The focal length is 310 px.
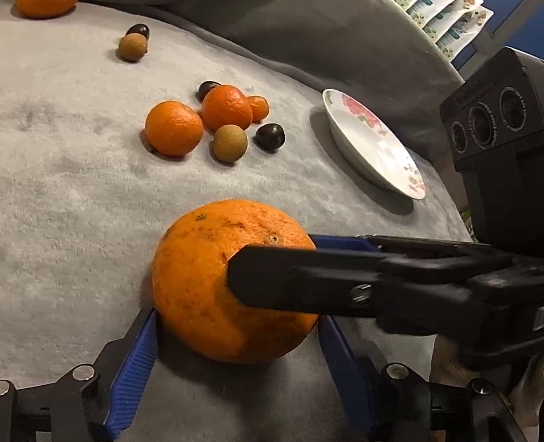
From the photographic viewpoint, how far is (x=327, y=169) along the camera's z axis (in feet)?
0.943

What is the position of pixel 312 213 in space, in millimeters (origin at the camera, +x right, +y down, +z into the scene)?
(30, -6, 227)

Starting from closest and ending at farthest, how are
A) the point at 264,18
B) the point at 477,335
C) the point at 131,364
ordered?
1. the point at 477,335
2. the point at 131,364
3. the point at 264,18

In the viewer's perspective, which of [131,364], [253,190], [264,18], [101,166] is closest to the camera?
[131,364]

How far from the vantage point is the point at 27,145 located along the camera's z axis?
12.1cm

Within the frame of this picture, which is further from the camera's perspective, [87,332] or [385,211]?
[385,211]

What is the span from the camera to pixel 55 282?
99mm

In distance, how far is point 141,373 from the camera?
8.3cm

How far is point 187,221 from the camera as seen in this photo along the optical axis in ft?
0.351

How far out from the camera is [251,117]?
0.225m

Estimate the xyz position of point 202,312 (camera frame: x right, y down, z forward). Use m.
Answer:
(-0.022, 0.029, 0.092)

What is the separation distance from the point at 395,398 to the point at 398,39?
47.8 centimetres

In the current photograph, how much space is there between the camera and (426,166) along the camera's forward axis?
565 millimetres

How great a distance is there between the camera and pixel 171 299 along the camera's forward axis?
0.313 feet

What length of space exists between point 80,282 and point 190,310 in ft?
0.178

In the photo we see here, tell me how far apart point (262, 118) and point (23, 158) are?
0.657 feet

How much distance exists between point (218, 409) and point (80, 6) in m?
0.396

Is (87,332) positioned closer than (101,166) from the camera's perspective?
Yes

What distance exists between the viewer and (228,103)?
20.9 centimetres

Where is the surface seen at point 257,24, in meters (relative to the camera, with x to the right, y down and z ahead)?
(-0.013, -0.259, 0.343)

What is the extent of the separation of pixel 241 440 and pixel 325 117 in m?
0.357

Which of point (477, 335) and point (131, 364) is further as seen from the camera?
point (131, 364)

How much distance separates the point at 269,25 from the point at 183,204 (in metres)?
0.313
